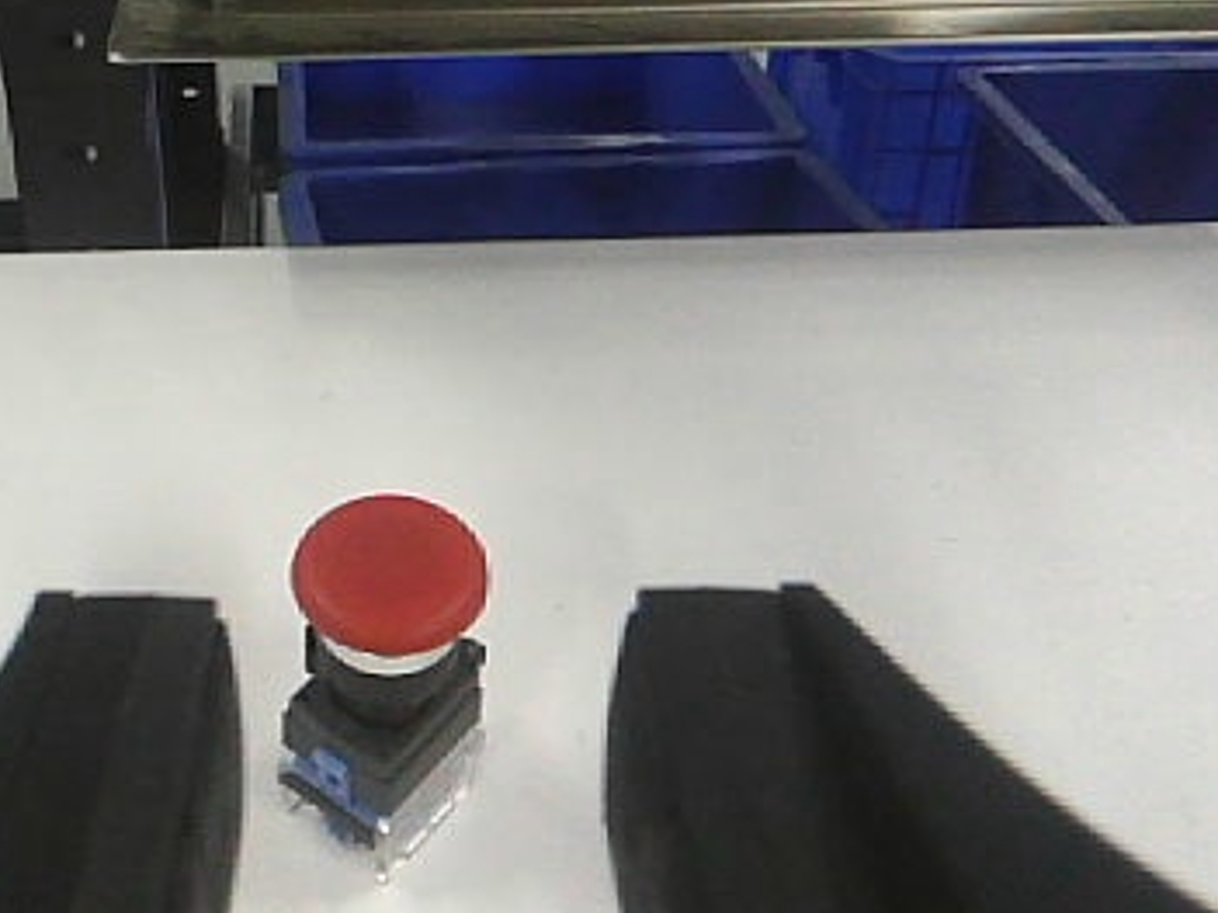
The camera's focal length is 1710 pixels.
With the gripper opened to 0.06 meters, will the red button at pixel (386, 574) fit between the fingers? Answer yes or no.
yes
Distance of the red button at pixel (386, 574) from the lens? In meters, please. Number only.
0.326
